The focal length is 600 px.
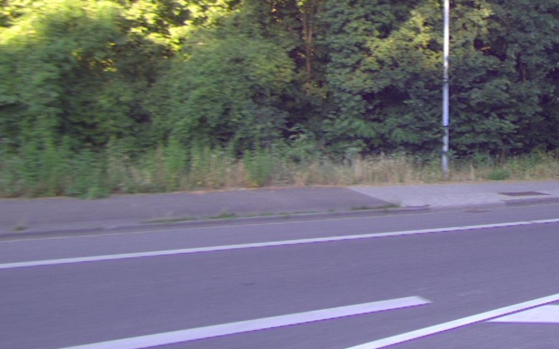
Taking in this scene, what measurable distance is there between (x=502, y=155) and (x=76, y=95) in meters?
12.2

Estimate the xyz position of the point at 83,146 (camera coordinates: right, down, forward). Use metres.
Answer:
(-3.78, -0.57, 12.72)

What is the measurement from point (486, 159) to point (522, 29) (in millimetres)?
4479

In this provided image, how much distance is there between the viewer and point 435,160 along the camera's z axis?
621 inches

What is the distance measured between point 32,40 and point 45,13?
2.55 ft

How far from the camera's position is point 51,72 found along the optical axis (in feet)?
45.2

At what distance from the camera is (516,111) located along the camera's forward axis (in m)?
17.0

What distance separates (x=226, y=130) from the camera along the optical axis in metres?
16.3

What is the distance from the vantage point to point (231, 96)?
51.1ft

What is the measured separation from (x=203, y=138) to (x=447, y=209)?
241 inches

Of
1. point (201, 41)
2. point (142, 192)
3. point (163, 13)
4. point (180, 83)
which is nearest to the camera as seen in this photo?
point (142, 192)

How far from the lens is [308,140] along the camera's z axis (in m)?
15.3

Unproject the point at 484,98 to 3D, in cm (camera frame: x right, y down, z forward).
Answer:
(588, -208, 1641)

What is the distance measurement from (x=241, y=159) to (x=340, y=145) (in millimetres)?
3791

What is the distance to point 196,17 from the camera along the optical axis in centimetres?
1851

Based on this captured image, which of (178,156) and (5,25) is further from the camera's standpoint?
(5,25)

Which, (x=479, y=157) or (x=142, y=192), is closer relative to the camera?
(x=142, y=192)

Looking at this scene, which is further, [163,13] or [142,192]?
[163,13]

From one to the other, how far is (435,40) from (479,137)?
3.07 m

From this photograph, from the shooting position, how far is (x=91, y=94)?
15009 millimetres

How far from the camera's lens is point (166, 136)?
13.2 meters

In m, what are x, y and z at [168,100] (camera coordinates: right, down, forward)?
(-2.73, -1.83, 15.69)

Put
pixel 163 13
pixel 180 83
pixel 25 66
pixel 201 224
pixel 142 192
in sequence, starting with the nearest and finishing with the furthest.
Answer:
pixel 201 224, pixel 142 192, pixel 25 66, pixel 180 83, pixel 163 13
